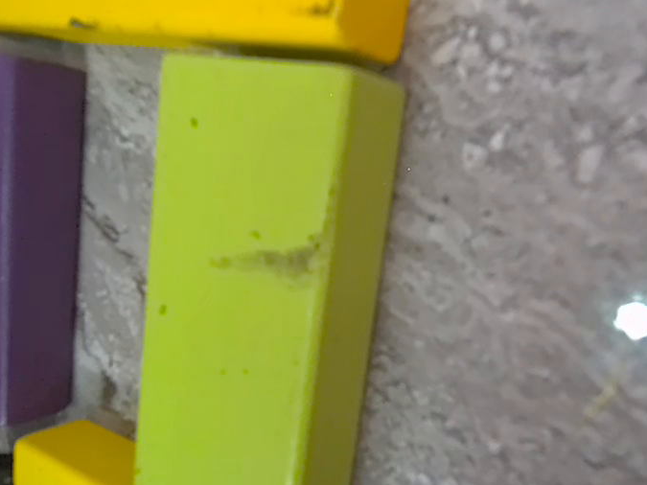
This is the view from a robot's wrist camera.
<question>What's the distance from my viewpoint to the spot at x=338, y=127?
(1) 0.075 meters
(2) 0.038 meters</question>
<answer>1</answer>
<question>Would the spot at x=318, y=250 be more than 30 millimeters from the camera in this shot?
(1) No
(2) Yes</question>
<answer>2</answer>
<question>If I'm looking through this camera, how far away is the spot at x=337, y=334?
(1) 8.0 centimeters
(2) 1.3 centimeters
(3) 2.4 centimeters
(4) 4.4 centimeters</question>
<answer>1</answer>
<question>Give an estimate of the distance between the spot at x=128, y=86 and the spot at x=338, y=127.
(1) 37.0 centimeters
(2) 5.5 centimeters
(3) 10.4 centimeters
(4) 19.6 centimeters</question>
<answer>2</answer>
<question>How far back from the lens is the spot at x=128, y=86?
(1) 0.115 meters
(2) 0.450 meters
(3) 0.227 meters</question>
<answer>1</answer>
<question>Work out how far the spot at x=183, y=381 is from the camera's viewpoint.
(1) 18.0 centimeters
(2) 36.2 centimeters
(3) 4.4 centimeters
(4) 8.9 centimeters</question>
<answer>4</answer>
